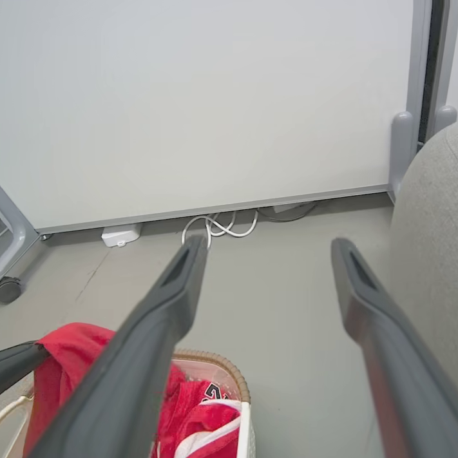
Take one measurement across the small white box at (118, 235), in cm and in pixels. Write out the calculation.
Real size ≈ 9.8 cm
Edge pixels: (102, 238), (139, 233)
Apparent size = sqrt((139 - 102)^2 + (238 - 233)^2) = 37 px
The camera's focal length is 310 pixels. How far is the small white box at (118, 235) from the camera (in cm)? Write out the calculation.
Distance = focal length * real size / apparent size = 310 * 9.8 / 37 = 82.1 cm
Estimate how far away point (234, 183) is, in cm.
71.4
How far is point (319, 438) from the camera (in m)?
0.421
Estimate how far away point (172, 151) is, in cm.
66.7
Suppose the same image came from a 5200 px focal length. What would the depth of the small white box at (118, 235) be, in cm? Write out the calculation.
Distance = focal length * real size / apparent size = 5200 * 9.8 / 37 = 1377.3 cm
